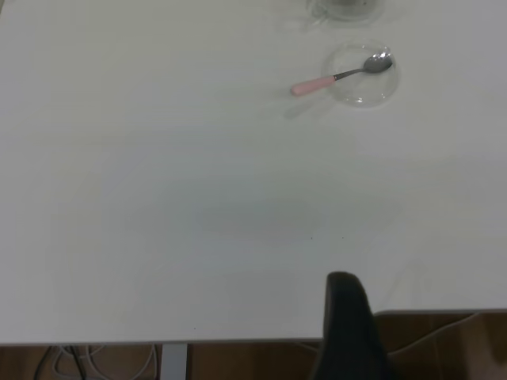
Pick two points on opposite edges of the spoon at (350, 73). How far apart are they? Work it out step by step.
True span ≈ 12.6 cm
Opposite edges: (294, 95), (391, 58)
Span in the image = √((391 - 294)² + (95 - 58)²) = 104 px
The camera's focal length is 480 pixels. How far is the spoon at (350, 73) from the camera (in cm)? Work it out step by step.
Distance = focal length × true span / span in the image = 480 × 12.6 / 104 = 58.2 cm
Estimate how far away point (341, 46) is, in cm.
59.1
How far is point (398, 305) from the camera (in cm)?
45.8
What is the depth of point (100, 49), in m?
0.589
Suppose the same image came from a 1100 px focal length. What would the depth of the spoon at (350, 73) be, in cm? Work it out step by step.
Distance = focal length × true span / span in the image = 1100 × 12.6 / 104 = 133.3 cm
